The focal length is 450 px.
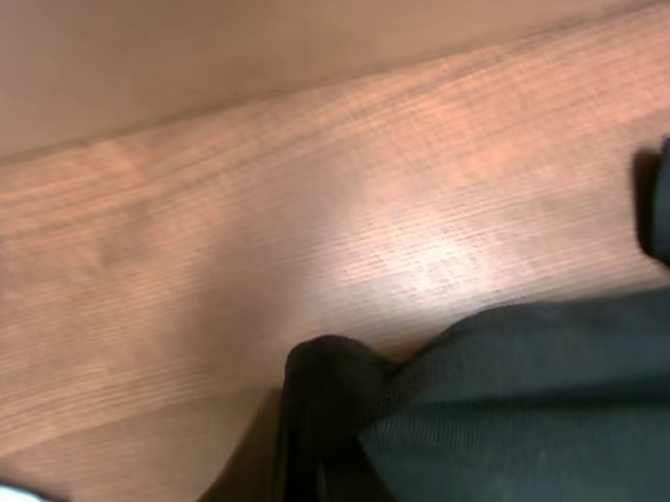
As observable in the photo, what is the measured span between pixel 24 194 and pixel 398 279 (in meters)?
0.233

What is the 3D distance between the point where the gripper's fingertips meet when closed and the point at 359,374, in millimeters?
140

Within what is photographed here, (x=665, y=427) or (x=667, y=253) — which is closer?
(x=665, y=427)

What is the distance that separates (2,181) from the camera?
0.268m

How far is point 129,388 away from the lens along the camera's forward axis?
24.7 cm

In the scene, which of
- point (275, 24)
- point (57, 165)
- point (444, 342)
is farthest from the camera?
point (57, 165)

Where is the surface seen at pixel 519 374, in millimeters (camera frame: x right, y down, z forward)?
(89, 60, 224)

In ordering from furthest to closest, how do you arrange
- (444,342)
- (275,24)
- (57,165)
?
1. (57,165)
2. (444,342)
3. (275,24)

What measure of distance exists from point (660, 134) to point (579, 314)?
12.0 cm

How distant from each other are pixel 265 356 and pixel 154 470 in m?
0.087

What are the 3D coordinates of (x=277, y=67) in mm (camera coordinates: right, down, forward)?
(-32, -99, 242)

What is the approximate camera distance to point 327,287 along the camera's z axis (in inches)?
10.13

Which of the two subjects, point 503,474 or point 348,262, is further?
point 348,262

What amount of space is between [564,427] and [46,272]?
0.958 feet

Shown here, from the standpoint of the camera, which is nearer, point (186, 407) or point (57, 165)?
point (186, 407)

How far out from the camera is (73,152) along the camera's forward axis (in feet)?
0.888

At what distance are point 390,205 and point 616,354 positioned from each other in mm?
135

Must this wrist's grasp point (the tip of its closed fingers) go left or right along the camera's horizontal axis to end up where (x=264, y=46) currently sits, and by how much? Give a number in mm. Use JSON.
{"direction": "left", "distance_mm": 27}

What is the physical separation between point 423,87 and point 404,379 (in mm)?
172

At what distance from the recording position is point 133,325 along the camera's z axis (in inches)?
9.97

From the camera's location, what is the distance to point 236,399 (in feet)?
0.808

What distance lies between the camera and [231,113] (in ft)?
0.902

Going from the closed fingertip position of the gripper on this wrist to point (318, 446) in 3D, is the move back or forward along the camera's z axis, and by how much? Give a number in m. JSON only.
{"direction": "back", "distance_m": 0.026}

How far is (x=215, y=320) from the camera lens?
0.833 ft

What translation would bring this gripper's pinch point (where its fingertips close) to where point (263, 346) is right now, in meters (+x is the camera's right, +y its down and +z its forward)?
(-0.033, 0.019, 0.156)

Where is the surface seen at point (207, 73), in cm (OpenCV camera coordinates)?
(-6.6, -9.1, 22.9)

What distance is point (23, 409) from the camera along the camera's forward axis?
24.5cm
